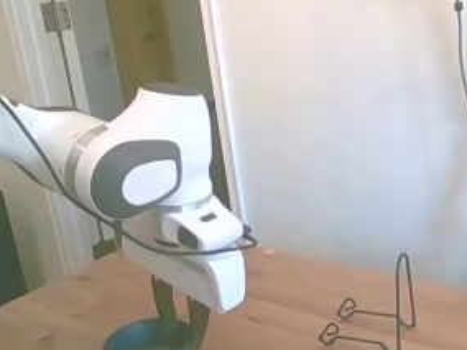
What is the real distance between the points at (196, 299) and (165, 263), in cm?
6.0
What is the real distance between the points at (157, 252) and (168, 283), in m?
0.051
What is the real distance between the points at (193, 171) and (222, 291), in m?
0.140
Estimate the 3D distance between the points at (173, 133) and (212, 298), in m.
0.200
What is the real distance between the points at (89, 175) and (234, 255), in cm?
19.7
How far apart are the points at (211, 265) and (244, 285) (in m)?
0.056
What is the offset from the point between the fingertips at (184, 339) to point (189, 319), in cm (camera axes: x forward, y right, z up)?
-4.3, 1.1, 3.7
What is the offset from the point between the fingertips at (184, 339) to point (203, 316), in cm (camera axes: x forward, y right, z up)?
-3.9, 2.7, 4.0
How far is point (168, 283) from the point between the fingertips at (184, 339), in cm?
8.3
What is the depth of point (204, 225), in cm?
73.1
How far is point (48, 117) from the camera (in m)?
0.711
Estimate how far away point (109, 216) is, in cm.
66.0
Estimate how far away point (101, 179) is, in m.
0.639
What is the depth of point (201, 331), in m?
0.826
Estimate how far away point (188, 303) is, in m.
0.802
